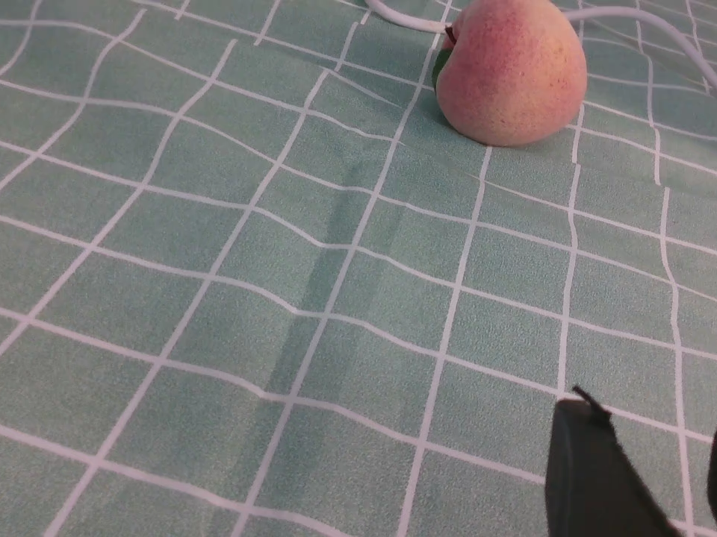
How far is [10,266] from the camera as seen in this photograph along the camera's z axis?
232 millimetres

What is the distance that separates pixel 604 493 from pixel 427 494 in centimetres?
13.2

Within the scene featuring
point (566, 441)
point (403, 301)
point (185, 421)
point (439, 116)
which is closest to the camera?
point (566, 441)

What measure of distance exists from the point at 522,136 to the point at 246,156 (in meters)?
0.14

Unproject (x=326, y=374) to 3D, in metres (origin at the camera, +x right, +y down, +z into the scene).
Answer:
(-0.011, 0.036, 0.229)

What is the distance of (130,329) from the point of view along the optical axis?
0.22 m

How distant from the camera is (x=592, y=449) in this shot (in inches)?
3.63

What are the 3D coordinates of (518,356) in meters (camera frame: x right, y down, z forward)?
(0.061, 0.034, 0.254)

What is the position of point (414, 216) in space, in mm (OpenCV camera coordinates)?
(25, -23, 300)

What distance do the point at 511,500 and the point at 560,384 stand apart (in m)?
0.06

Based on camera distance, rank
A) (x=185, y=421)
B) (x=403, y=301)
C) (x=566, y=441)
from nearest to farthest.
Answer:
(x=566, y=441), (x=185, y=421), (x=403, y=301)

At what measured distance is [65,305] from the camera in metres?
0.23

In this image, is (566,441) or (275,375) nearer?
(566,441)

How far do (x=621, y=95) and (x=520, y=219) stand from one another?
0.549 ft

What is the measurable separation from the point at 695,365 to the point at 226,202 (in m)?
0.20

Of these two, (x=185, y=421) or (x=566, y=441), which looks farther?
(x=185, y=421)

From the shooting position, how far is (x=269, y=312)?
0.24 m

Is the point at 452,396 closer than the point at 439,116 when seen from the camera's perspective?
Yes

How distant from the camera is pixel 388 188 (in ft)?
1.02

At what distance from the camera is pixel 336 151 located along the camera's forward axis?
32.1cm

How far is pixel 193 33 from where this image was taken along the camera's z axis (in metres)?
0.37

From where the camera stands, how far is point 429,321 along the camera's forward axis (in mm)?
257

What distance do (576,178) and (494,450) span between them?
18.3 cm
